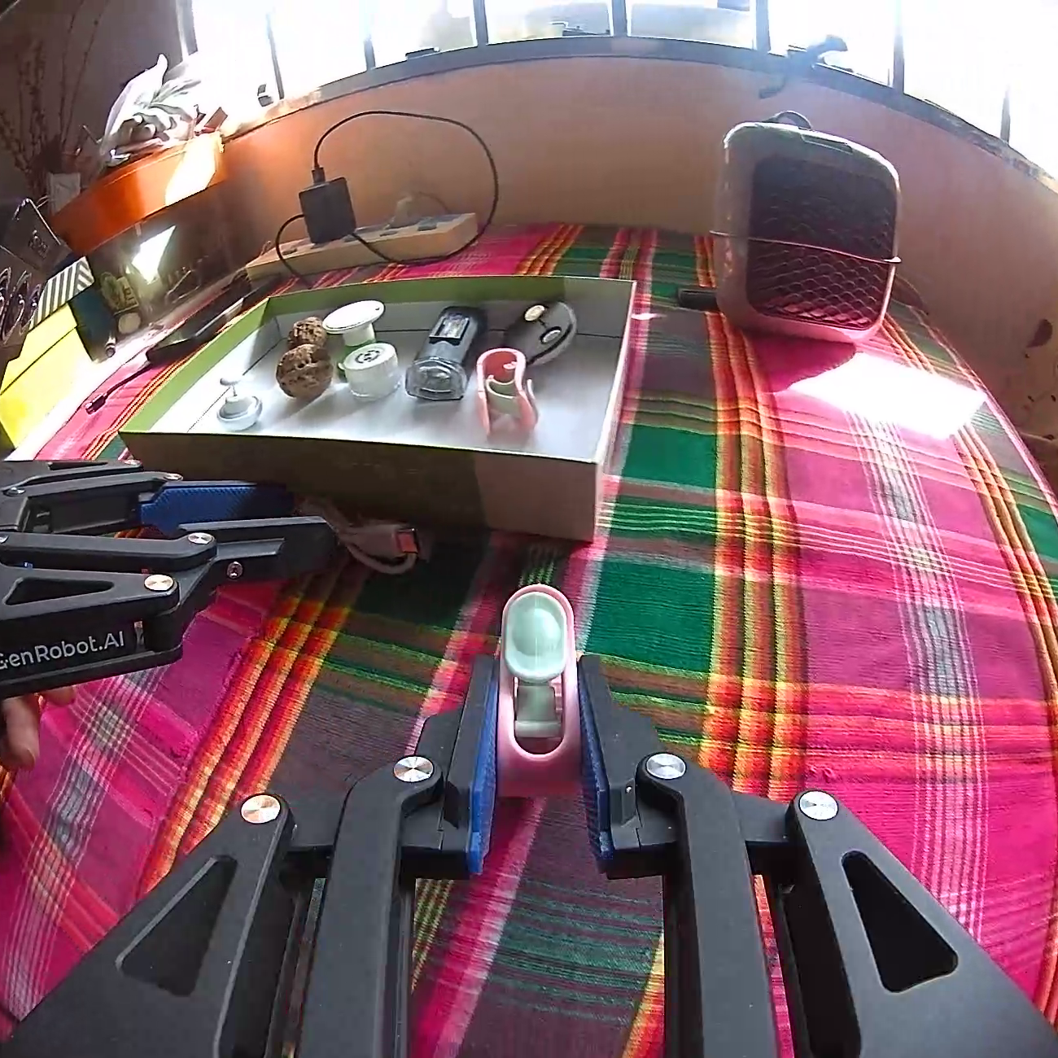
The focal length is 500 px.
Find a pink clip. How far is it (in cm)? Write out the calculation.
Position in the image: (536, 640)
Endpoints: (497, 691), (577, 691)
Size in pixels = 577 - 497 = 80 px
Actual size: about 1.7 cm
Distance from the camera = focal length * actual size / size in pixels = 500 * 1.7 / 80 = 10.6 cm
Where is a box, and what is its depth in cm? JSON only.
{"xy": [396, 456], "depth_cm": 15.5}
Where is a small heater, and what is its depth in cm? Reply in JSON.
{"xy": [808, 203], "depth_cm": 18.8}
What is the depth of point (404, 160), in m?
0.42
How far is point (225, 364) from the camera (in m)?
0.25
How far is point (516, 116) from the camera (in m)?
0.37
